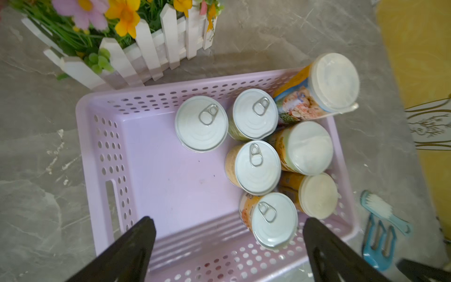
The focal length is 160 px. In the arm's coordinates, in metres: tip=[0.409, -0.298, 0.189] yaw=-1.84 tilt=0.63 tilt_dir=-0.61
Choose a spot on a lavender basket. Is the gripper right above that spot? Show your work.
Lavender basket: pixel (104, 146)
Where the gripper would land: (201, 181)
Offset right in the picture ≈ -0.124 m
Offset up in the picture ≈ 0.052 m
Picture right, in the arm's axes = (cos(yaw), sin(yaw)) = (cos(-1.84), sin(-1.84)) = (-0.266, -0.964)
Picture up, in the arm's axes = (-sin(yaw), cos(yaw)) = (0.964, -0.266)
Move = offset right × picture right + offset up × picture up = -0.124 × (-0.266, -0.964) + 0.052 × (0.964, -0.266) = (0.083, 0.106) m
Target = tip + move = (0.409, -0.298) + (0.083, 0.106) = (0.492, -0.192) m
Length of the move = √(0.083² + 0.106²) = 0.135 m
Lined up (within 0.02 m)? 0.135 ≥ 0.02, so no
